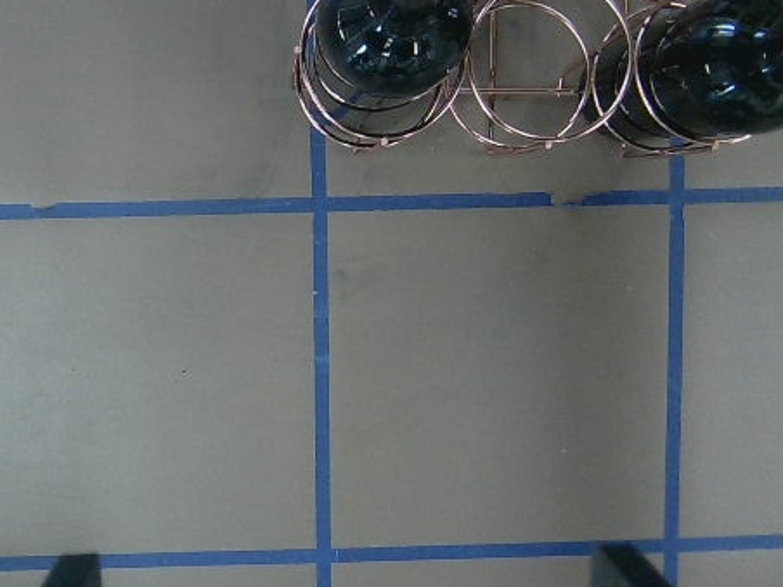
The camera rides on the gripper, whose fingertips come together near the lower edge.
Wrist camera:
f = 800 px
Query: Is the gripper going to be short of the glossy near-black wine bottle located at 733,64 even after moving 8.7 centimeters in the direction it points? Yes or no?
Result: Yes
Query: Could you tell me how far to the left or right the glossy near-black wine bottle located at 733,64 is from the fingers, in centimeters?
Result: Right 19.1 centimeters
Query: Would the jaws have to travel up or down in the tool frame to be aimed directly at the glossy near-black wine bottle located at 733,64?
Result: Up
